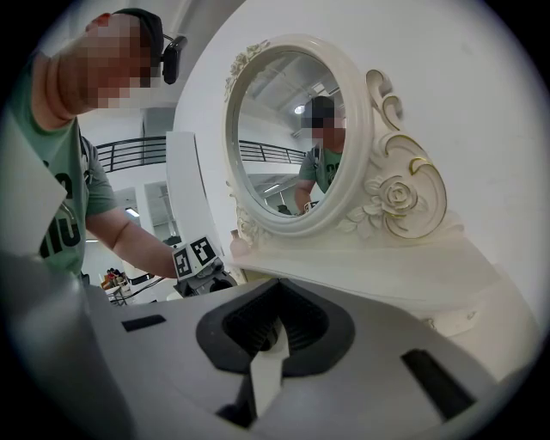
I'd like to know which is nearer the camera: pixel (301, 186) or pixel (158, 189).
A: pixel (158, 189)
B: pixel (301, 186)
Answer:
B
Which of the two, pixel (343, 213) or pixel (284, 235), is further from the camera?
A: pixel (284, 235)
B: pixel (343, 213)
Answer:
A
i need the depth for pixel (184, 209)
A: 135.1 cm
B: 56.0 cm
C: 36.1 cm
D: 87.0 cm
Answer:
D
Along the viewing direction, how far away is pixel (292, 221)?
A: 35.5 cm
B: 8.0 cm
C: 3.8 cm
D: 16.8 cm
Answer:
A
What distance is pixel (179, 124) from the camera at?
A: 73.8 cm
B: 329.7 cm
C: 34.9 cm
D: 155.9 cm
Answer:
D
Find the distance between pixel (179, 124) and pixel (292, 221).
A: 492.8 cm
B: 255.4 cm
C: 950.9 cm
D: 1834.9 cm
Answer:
B
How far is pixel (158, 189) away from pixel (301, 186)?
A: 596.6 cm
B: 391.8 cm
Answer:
B
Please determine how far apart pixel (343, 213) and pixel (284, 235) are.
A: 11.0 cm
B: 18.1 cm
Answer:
B
